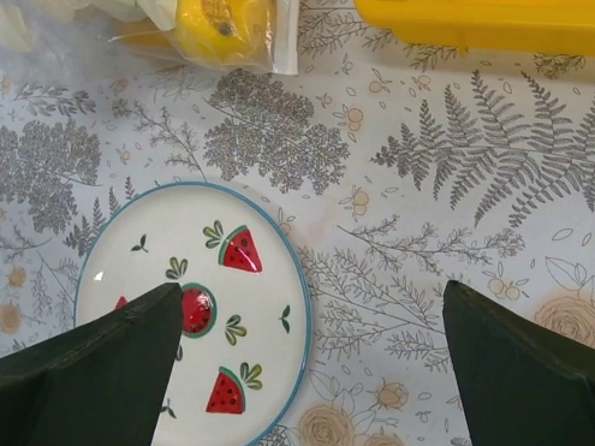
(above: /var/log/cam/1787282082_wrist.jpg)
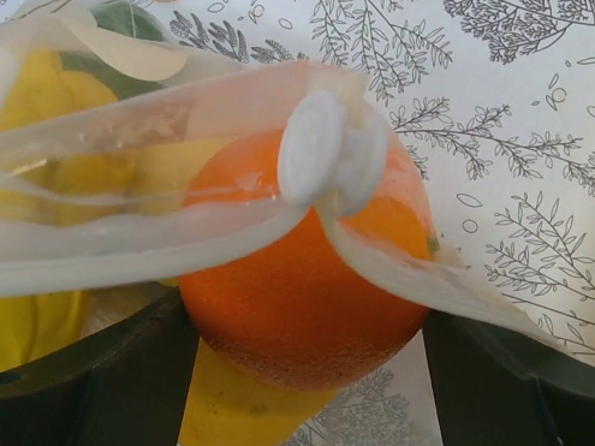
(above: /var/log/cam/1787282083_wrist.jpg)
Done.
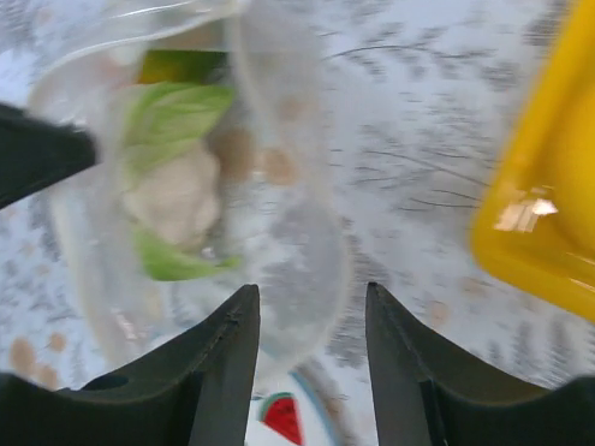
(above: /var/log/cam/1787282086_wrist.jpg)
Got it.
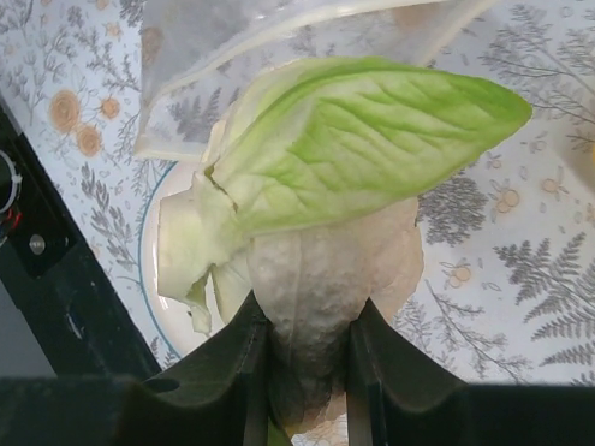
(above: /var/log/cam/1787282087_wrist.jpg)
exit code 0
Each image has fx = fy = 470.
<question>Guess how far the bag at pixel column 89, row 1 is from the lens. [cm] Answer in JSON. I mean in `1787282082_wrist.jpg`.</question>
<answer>{"value_cm": 29.7}</answer>
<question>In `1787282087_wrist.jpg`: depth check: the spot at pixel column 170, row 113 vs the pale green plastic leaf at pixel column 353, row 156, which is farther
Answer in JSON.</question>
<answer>{"value": "spot at pixel column 170, row 113"}</answer>
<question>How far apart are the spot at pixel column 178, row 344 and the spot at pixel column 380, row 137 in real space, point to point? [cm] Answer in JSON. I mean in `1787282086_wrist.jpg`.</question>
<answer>{"value_cm": 22.7}</answer>
